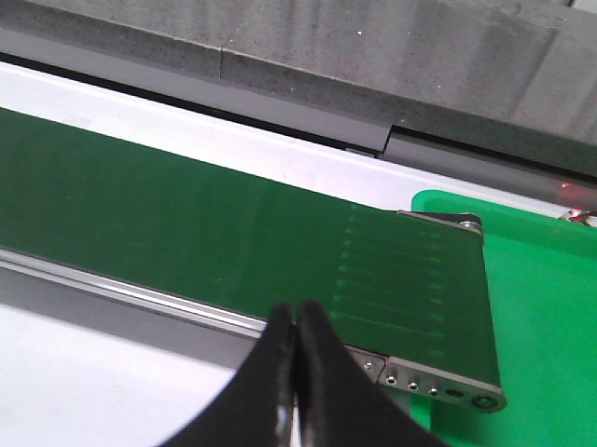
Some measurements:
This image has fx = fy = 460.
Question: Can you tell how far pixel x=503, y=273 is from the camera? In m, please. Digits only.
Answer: 0.471

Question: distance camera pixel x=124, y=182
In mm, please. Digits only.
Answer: 381

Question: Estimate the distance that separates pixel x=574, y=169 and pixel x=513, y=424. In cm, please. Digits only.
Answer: 32.1

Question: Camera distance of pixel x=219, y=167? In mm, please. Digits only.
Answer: 416

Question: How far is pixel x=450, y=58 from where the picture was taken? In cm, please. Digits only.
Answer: 64.0

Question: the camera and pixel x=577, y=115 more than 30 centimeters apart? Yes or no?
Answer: Yes

